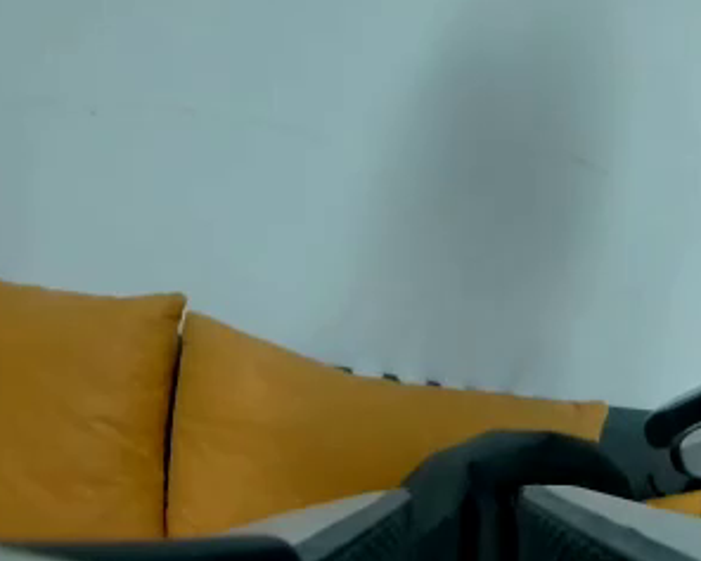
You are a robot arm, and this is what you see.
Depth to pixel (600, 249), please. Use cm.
It's roughly 42.4 cm from the lens.
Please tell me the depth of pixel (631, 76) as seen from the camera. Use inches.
It's roughly 14.8 in from the lens.
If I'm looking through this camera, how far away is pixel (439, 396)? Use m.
0.361 m.
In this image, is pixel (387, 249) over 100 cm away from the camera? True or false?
False.
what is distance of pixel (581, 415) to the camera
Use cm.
Looks like 36.1 cm.
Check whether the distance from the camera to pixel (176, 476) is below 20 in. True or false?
True.
